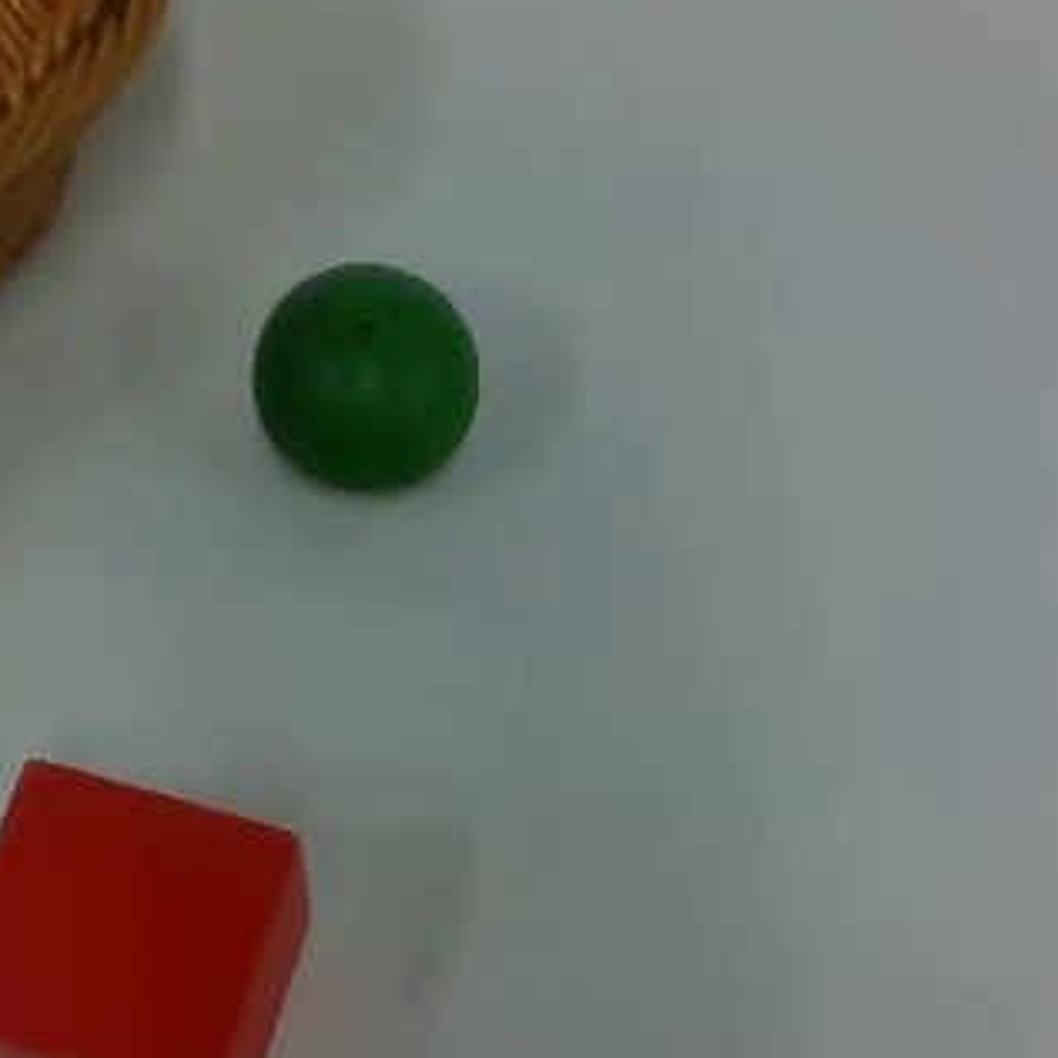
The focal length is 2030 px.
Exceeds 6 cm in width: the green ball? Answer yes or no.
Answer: no
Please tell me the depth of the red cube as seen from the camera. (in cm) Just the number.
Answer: 33.5
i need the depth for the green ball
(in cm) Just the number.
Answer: 38.5
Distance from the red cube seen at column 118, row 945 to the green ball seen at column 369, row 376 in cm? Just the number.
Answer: 12.3
